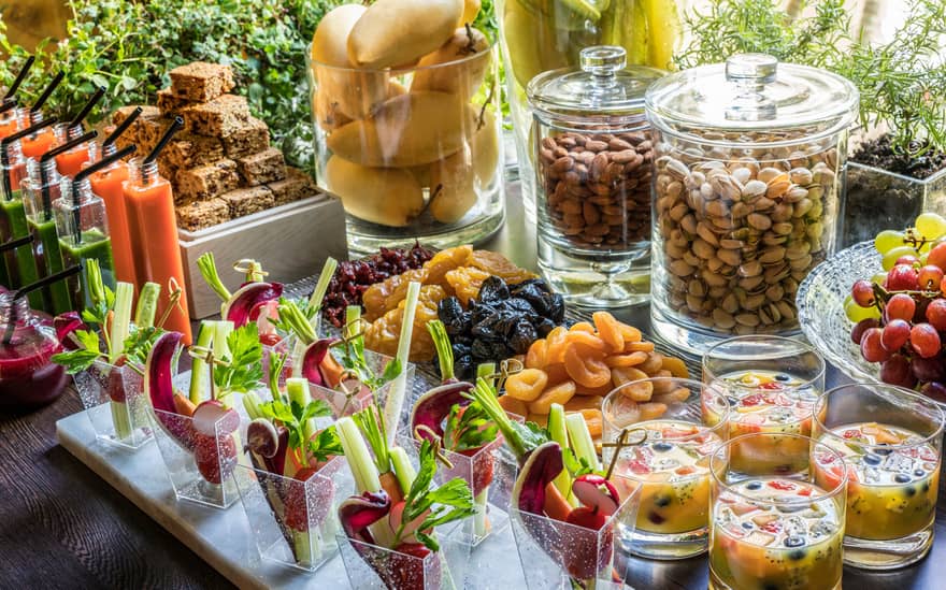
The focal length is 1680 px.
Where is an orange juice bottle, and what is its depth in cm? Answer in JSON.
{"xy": [156, 238], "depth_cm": 126.3}
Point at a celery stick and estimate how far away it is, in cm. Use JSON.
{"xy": [403, 358], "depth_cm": 107.4}
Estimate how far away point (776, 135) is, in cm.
116.4
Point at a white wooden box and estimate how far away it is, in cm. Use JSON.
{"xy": [266, 244], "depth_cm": 139.6}
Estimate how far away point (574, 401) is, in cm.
114.3
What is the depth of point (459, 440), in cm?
97.8
